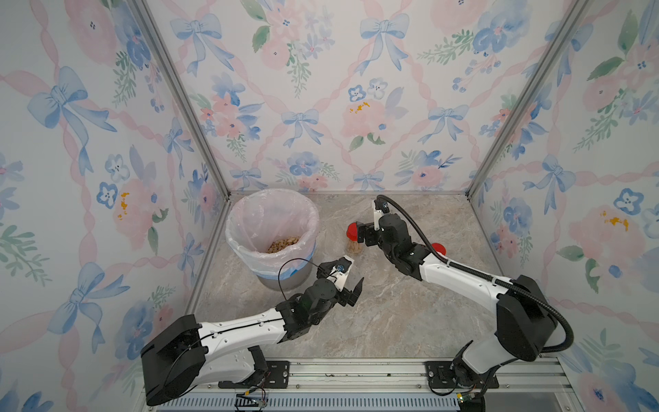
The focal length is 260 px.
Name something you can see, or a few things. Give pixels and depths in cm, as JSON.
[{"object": "aluminium base rail", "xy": [335, 385], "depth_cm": 74.8}]
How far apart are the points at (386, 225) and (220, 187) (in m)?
0.882
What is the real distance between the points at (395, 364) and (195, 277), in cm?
79.5
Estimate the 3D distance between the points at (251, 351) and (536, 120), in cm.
116.5
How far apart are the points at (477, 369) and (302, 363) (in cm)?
48.2
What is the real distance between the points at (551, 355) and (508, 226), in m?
0.451
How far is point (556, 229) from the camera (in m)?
0.791
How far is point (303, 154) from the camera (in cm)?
110.6
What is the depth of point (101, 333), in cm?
59.7
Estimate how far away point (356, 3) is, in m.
0.725
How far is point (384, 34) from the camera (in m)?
0.778
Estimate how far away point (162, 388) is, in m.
0.407
